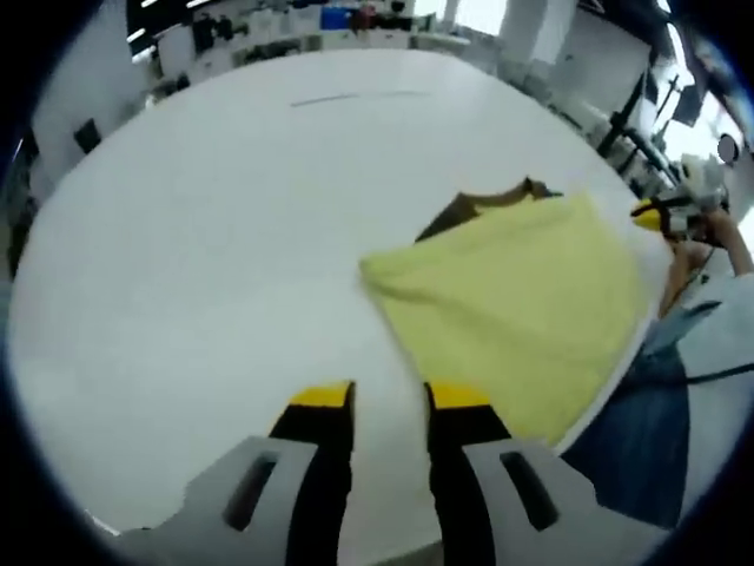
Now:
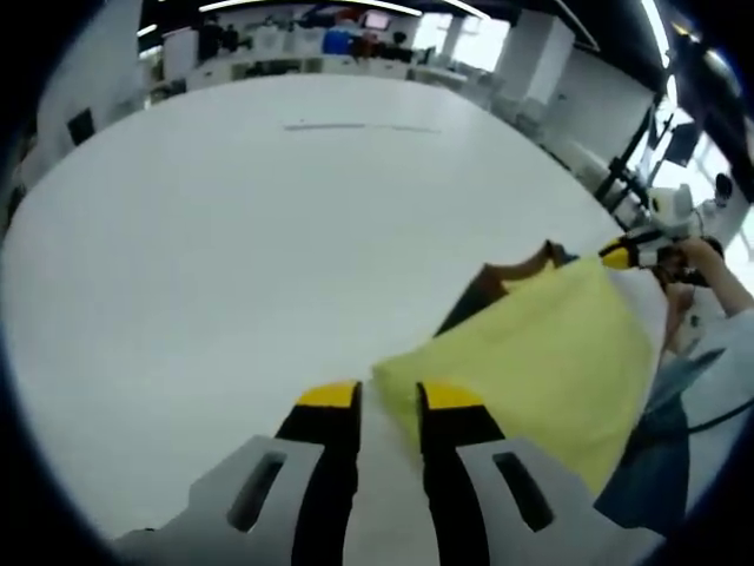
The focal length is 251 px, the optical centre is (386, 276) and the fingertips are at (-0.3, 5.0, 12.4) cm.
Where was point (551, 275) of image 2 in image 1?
[530, 206]
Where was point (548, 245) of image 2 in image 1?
[527, 182]
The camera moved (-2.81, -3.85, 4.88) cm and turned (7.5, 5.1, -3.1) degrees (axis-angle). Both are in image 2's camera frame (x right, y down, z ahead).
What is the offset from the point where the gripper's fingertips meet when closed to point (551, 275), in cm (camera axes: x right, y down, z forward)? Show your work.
In image 1: (530, 206)
Lens distortion: too large to triangulate
Depth by eye ≈ 21.8 cm
Right of the camera ≈ 17.1 cm
Down from the camera ≈ -0.2 cm
Offset = (right, down, depth) − fingertips = (17.1, -0.2, 21.8) − (-0.3, 5.0, 12.4) = (17.4, -5.2, 9.4) cm
Would closing now pinch that exact spot? no
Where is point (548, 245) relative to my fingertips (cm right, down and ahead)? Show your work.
In image 1: (527, 182)
Lens distortion: large, but it mostly cancels out here
Without the rotation = (527, 182) rotated by (-7.5, -5.1, 3.1) degrees = (498, 228)
Parallax in x = 498 − 548 = -50 px
Pixels from centre = 498 − 386 = 112 px
Depth = (focal length × move right − pixels from centre × move ahead) / parallax = (251 × (-2.81) − 112 × 4.88) / (-50) = (-705.31 − 546.56) / (-50) = -1251.87 / (-50) = 25.0 cm
Right of the camera ≈ 19.2 cm
Down from the camera ≈ -3.7 cm
Offset = (right, down, depth) − fingertips = (19.2, -3.7, 25.0) − (-0.3, 5.0, 12.4) = (19.5, -8.7, 12.6) cm
Would closing now pinch that exact spot? no
